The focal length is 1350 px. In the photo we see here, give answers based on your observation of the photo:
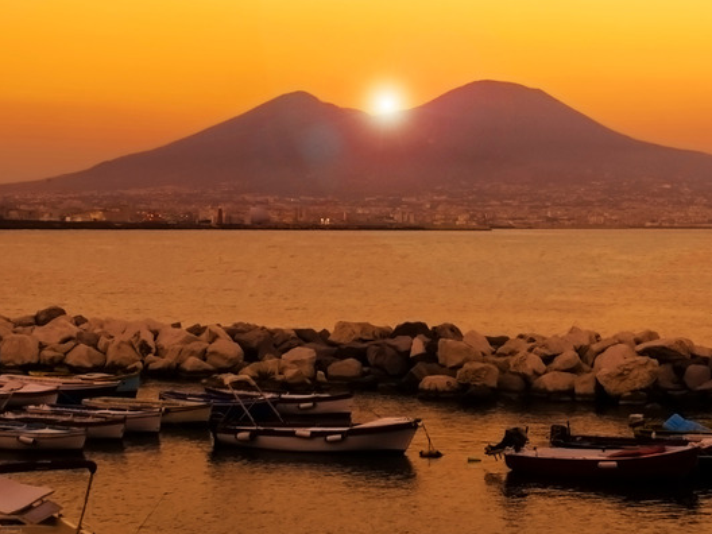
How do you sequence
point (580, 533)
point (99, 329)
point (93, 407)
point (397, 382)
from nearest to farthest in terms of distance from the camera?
point (580, 533) → point (93, 407) → point (397, 382) → point (99, 329)

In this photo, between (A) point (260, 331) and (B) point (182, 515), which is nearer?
(B) point (182, 515)

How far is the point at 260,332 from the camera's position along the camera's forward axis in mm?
44704

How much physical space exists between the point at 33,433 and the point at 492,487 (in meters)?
10.3

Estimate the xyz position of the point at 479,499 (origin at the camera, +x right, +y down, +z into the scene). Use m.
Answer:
(2.37, 4.47, 25.89)

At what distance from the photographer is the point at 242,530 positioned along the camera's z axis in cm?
2388

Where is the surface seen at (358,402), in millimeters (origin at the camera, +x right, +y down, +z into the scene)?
(56, 3672, 36672)

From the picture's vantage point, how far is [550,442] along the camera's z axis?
28.6 metres

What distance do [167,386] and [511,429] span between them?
49.0 feet

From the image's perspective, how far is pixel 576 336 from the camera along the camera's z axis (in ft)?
136

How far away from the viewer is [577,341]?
4093cm

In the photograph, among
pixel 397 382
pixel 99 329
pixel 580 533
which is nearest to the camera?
pixel 580 533

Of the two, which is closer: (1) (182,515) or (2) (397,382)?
(1) (182,515)

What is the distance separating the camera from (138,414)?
31.7m

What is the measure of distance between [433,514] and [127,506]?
5.72 m

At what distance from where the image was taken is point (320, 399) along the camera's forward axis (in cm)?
3355

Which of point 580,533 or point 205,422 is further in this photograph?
point 205,422

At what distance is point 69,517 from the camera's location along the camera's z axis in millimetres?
24100

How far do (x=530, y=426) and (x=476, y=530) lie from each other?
9455 mm

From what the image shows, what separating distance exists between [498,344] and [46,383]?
15059 millimetres

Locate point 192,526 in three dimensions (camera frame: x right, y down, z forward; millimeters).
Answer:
(-2915, 4623, 24208)

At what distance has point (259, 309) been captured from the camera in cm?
7995

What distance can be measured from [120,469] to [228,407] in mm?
4158
